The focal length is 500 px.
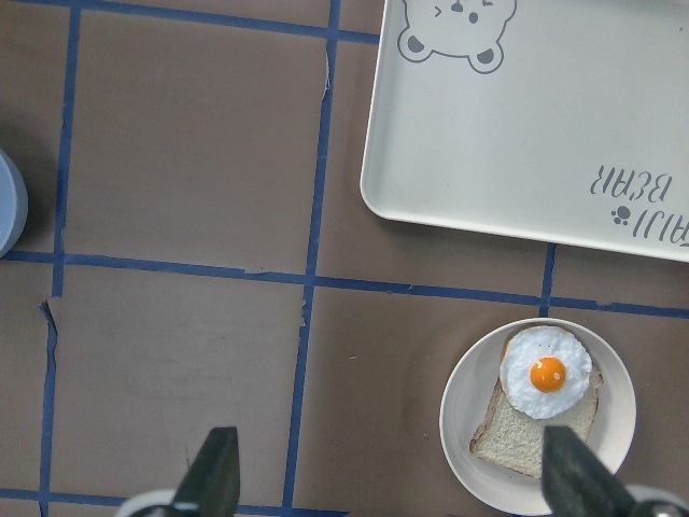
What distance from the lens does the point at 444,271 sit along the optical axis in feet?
1.642

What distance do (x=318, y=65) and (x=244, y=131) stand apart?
95 millimetres

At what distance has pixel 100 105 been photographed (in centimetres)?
46.9

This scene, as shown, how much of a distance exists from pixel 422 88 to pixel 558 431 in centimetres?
40.8

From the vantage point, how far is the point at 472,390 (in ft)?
1.662

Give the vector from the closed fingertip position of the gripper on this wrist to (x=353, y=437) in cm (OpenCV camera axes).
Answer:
(-0.6, 12.2, 34.7)

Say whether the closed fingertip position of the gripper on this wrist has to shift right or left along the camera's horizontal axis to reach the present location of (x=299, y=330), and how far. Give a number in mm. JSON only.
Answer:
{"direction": "left", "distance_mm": 60}

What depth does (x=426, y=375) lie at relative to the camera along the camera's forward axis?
0.507 meters

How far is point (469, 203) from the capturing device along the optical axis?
0.495m

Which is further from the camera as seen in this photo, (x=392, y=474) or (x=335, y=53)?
(x=392, y=474)

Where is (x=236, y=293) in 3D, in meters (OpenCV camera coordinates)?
(-0.109, 0.032, 0.490)

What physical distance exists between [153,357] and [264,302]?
12.1 centimetres

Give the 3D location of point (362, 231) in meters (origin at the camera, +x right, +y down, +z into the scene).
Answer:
(0.015, -0.029, 0.493)

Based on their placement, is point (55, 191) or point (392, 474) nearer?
point (55, 191)

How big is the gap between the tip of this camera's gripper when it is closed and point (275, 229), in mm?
349

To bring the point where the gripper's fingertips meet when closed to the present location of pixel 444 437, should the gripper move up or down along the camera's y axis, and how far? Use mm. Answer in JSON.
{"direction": "down", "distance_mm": 114}

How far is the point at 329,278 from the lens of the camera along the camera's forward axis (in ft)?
1.621

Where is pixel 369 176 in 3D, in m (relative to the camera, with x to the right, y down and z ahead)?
(0.022, -0.082, 0.486)

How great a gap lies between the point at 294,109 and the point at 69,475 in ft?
1.387

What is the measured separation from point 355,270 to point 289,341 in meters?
0.097

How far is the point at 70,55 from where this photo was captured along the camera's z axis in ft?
1.523

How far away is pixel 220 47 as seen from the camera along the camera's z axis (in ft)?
1.548

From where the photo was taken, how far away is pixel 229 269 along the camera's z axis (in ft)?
1.600

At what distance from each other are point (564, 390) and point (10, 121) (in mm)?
587
